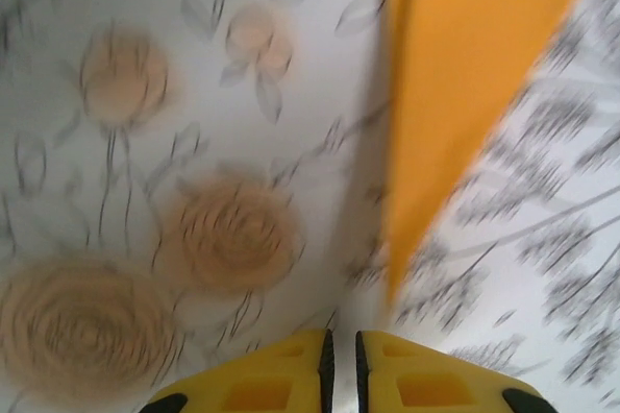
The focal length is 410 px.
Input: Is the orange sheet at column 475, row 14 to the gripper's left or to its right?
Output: right
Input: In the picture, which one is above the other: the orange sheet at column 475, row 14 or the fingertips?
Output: the orange sheet at column 475, row 14
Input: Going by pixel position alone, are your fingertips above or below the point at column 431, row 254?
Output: below
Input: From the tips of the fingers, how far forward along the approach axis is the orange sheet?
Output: approximately 2.3 centimetres
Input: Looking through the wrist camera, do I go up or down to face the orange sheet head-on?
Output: up
